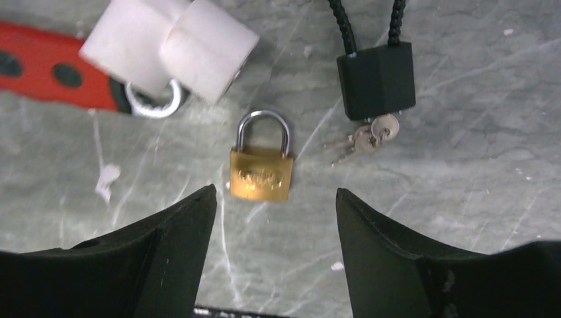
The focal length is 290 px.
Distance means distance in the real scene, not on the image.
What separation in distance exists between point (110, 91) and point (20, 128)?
78mm

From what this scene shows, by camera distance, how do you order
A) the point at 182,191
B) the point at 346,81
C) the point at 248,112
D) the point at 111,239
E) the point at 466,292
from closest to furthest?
the point at 466,292 < the point at 111,239 < the point at 346,81 < the point at 248,112 < the point at 182,191

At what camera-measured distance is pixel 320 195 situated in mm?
191

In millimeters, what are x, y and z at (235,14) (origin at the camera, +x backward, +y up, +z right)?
(-139, 69, -24)

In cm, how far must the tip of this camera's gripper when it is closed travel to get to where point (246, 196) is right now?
3.4

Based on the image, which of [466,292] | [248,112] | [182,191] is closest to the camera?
[466,292]

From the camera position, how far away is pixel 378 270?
8.0 centimetres

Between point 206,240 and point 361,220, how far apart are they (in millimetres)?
74

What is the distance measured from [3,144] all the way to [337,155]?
0.208m

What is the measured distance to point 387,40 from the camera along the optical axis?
0.143 metres

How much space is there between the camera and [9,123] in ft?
0.558

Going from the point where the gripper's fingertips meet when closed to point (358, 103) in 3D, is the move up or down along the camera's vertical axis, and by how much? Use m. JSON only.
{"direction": "up", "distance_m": 0.045}

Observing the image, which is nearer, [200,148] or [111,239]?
[111,239]

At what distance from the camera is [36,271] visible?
45mm

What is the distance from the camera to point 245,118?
6.46 inches

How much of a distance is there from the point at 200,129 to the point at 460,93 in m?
0.148

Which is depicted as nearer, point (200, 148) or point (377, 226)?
point (377, 226)

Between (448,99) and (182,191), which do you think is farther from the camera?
(182,191)

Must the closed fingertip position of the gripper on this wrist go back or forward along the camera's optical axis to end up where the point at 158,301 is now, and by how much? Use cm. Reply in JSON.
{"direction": "back", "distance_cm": 6.5}

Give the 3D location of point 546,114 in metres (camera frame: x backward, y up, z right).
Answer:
(-0.160, 0.024, 0.148)

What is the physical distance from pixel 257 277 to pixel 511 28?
229 mm

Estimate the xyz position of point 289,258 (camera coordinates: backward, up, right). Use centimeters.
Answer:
(-22.0, -7.7, 0.3)

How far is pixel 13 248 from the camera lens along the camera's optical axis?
0.223m

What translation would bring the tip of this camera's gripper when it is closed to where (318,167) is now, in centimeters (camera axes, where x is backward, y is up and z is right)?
(-3.1, 1.3, 2.6)

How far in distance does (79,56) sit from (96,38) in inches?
1.47

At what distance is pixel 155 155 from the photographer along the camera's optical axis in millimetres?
178

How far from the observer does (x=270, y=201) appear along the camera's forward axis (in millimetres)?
194
